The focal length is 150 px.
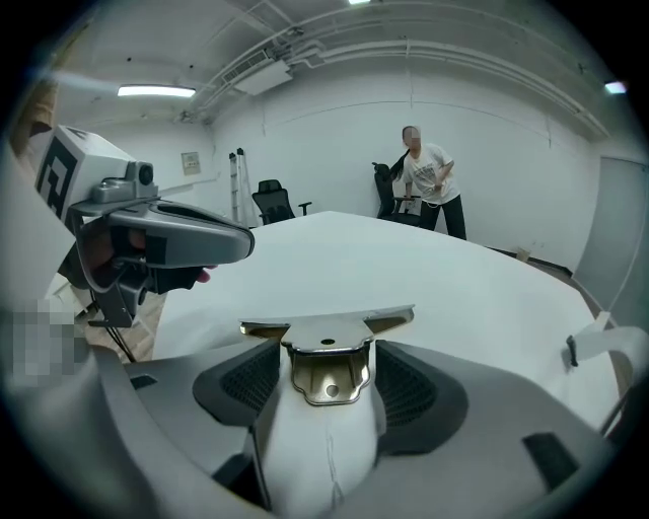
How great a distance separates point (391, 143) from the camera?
1761 millimetres

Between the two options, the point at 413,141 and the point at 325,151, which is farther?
the point at 325,151

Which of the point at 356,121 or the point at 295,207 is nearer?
the point at 356,121

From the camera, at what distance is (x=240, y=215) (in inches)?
122.94

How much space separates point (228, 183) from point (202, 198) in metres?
0.715

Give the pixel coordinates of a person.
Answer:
[429, 178]

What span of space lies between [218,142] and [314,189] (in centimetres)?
281.4

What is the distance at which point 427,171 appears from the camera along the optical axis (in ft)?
4.368

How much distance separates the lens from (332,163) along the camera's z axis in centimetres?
217.9

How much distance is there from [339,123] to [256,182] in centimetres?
193.7

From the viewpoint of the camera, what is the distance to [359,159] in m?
2.020

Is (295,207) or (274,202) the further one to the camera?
(295,207)

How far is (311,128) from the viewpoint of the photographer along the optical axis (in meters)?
1.990

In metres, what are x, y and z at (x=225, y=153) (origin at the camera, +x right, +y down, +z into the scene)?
(-2.296, -2.463, 2.693)

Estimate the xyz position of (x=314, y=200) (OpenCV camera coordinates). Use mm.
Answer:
(-203, -1070, 2557)

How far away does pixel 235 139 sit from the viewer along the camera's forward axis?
2.460 meters

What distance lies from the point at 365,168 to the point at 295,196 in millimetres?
1302

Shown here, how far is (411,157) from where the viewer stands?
1375 millimetres
